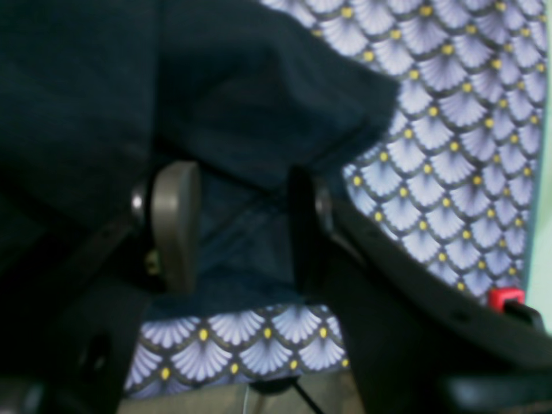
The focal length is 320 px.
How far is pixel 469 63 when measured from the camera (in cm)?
23.8

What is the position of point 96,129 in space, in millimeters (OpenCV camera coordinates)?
(-66, -29, 110)

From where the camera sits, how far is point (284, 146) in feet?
0.49

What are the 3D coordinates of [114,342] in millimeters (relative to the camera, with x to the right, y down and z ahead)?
(-38, 32, 70)

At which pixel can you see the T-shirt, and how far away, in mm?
(17, 103), 98 mm

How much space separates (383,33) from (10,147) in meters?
0.22

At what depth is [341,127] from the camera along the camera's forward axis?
143 millimetres

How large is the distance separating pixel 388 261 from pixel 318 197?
0.087 ft

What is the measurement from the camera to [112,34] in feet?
0.34

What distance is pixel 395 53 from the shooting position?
0.709ft

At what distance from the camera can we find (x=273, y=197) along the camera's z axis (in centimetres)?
16.0

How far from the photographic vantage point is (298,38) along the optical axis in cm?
13.2

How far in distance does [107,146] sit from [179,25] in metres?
0.05

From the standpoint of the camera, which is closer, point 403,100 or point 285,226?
point 285,226

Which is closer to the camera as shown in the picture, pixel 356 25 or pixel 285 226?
pixel 285 226

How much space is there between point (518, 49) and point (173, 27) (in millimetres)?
266

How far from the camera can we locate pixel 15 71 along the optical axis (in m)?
0.10

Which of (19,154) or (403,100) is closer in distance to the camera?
(19,154)
